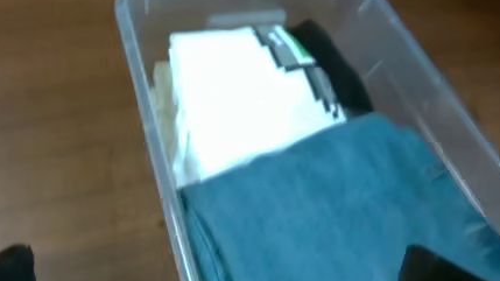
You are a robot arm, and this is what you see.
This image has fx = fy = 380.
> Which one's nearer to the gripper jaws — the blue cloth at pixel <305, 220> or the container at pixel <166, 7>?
the blue cloth
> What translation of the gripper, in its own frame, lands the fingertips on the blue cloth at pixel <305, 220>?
right by 2.4 inches / down by 4.0 inches / forward by 5.5 inches
